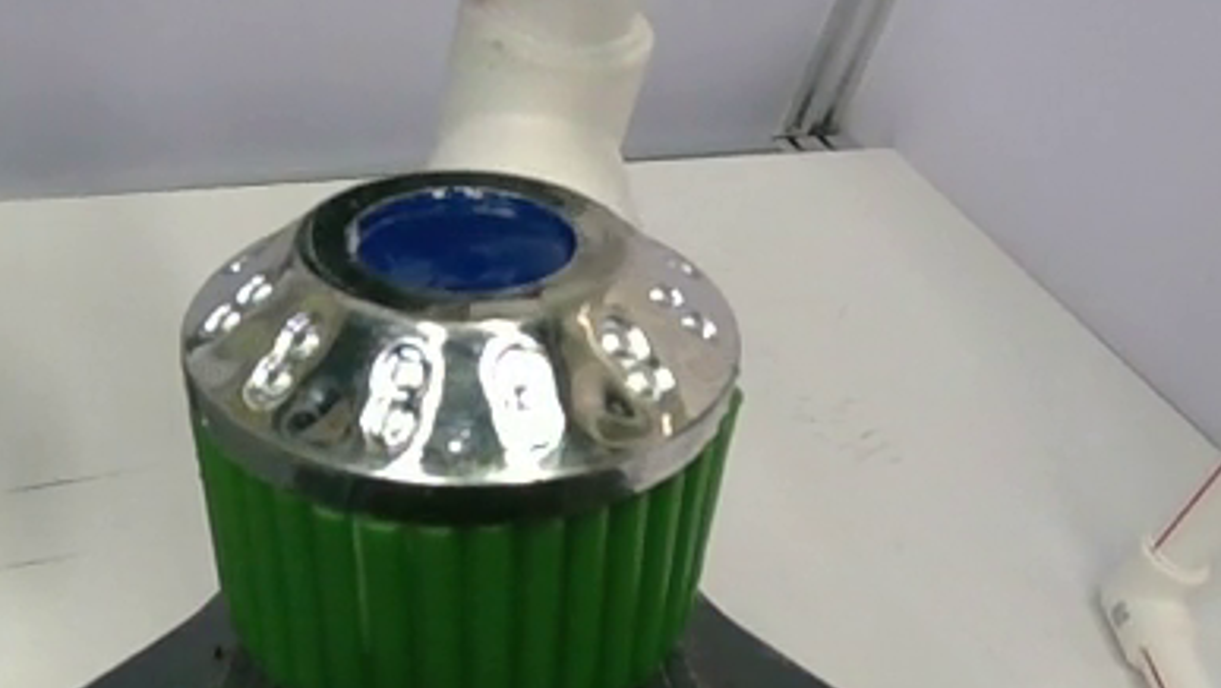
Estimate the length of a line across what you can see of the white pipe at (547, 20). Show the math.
Actual size ≈ 3.3 cm
Opposite edges: (462, 6), (652, 39)
Size in pixels = √((652 - 462)² + (39 - 6)²) = 193 px
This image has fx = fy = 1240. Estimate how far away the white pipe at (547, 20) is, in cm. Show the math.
Depth = focal length · actual size / size in pixels = 1240 · 3.3 / 193 = 21.2 cm
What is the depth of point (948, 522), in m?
0.623
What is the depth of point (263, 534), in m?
0.078
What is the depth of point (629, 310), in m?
0.081
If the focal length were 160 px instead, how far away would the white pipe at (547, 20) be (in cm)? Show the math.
Depth = focal length · actual size / size in pixels = 160 · 3.3 / 193 = 2.7 cm
